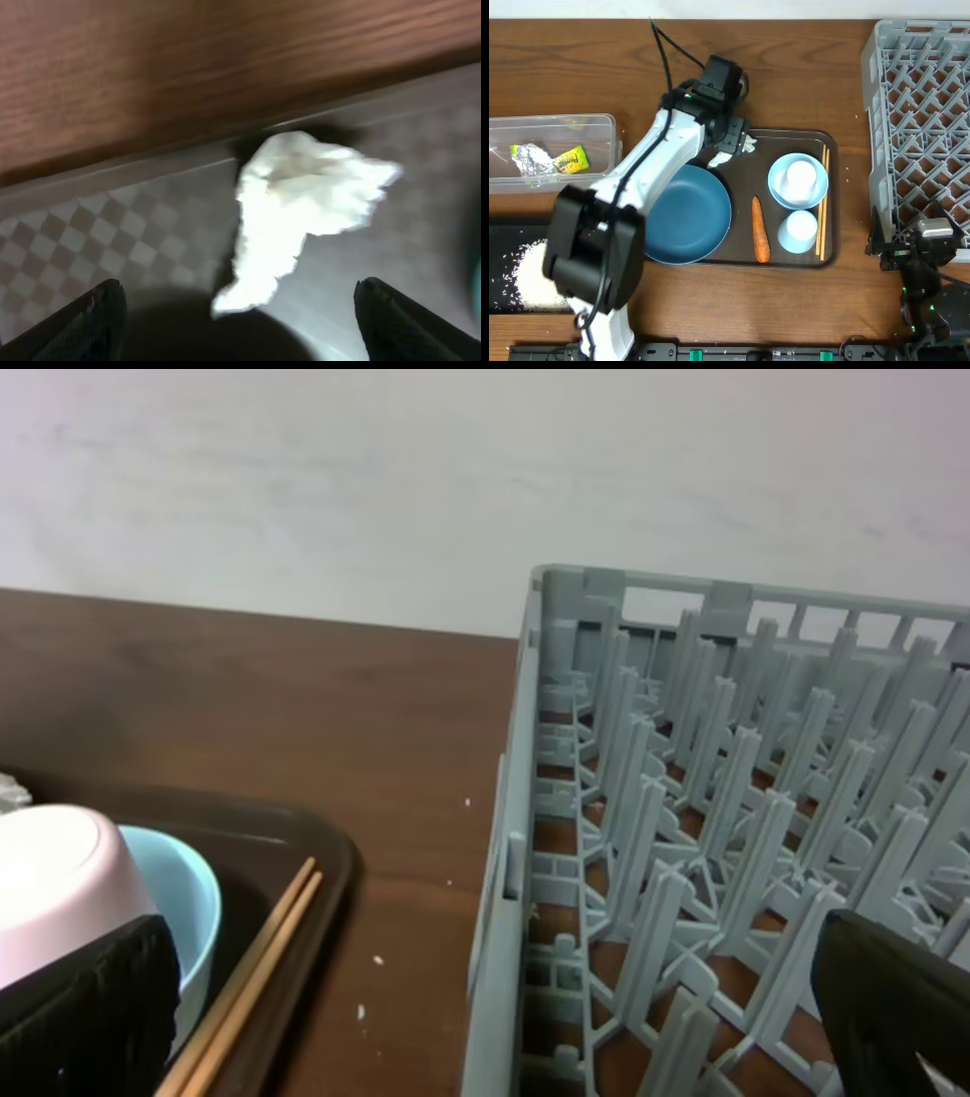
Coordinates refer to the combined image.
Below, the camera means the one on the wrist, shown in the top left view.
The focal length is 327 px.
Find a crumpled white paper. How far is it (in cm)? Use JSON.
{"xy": [300, 204], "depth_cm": 14.3}
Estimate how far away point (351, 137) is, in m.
0.172
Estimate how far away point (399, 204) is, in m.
0.175
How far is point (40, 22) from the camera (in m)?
0.170
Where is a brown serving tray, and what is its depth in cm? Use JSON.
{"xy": [65, 262], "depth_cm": 17.9}
